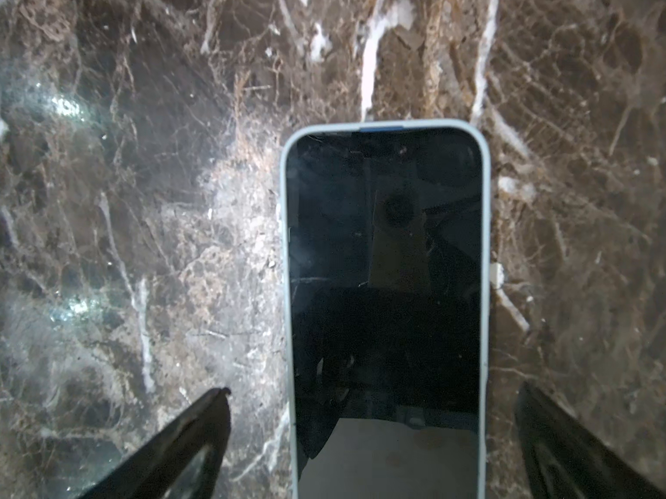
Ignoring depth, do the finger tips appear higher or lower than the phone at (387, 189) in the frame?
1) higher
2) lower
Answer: 2
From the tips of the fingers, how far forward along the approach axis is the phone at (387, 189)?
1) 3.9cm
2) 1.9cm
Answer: 1
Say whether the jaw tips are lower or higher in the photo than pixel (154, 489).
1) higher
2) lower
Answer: 1
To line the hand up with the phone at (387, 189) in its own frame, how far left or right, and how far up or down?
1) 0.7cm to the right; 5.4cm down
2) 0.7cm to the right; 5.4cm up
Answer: 2
